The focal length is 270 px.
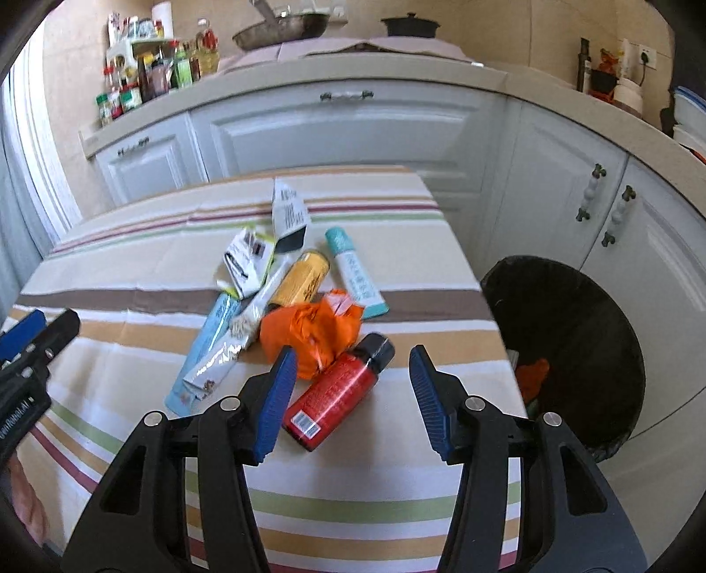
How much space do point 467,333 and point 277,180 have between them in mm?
230

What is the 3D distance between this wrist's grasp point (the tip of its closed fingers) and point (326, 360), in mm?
15

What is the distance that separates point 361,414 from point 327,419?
0.025 meters

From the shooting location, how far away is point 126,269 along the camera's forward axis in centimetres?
22.3

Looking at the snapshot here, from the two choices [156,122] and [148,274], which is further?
[156,122]

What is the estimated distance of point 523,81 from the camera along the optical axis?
0.388 m

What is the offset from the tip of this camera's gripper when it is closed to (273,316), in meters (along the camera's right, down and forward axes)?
(-0.043, -0.020, 0.006)

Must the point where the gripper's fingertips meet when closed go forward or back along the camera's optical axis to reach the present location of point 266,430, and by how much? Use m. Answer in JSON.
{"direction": "back", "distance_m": 0.056}

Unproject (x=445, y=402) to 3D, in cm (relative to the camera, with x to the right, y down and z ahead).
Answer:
(2.9, 3.8, 7.8)

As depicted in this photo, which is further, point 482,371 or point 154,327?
point 154,327

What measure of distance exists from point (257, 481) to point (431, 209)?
27.3cm

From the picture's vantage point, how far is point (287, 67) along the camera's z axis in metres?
0.430

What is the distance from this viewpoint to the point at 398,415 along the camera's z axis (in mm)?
128

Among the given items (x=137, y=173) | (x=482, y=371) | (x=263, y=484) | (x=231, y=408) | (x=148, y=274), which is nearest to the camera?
(x=231, y=408)

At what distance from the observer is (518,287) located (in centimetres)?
32.3

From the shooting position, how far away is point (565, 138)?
0.354m

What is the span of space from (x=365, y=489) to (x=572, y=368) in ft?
1.232

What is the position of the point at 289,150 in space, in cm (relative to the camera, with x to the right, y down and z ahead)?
(-15.7, -32.8, 59.4)

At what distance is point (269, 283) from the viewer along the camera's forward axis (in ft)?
0.573

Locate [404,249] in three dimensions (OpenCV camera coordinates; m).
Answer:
(0.042, -0.029, 0.222)

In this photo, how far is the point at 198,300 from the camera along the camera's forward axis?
0.189 meters

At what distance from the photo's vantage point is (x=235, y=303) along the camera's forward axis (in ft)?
0.557

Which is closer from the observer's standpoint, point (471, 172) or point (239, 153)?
point (239, 153)

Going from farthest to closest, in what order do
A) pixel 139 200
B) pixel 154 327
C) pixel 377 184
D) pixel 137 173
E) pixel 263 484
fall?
pixel 137 173 → pixel 139 200 → pixel 377 184 → pixel 154 327 → pixel 263 484

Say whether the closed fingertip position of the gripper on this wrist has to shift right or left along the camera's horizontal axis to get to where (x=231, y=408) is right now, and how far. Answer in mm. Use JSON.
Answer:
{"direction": "left", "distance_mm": 39}

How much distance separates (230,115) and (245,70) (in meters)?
0.120

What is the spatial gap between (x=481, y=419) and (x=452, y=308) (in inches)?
4.52
